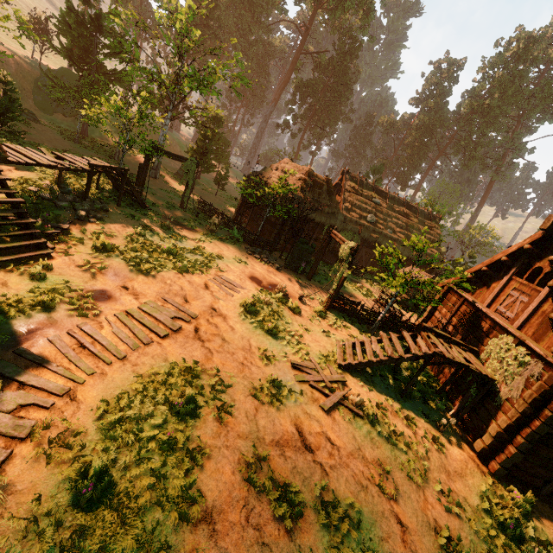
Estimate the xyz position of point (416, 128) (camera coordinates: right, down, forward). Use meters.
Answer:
(29.04, -30.83, 57.53)

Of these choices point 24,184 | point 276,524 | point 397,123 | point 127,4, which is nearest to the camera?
point 276,524

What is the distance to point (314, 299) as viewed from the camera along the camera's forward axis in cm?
1541

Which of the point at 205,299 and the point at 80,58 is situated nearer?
the point at 205,299

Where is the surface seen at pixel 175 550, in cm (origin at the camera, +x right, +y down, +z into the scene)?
(-153, 416, 420)

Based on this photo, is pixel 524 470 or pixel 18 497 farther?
pixel 524 470

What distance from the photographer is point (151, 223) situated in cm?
1528

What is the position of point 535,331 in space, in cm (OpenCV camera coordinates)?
(888, 188, 948)

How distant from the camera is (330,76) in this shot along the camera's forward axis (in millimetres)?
50562

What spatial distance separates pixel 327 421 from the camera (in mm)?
7691

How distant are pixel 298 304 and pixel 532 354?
28.8ft

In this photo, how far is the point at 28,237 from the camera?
9.48m

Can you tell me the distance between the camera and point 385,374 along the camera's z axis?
35.7 feet

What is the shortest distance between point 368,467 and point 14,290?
1027 centimetres

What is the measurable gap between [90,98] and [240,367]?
2579cm

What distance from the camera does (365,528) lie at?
19.3 ft

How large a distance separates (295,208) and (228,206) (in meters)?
13.8

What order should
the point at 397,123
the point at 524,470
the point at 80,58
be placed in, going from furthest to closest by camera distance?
1. the point at 397,123
2. the point at 80,58
3. the point at 524,470

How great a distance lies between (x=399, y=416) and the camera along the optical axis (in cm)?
899

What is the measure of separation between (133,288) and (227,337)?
11.9 ft

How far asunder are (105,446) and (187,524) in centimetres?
193

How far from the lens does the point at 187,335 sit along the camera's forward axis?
332 inches

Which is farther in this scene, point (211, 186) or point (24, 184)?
point (211, 186)
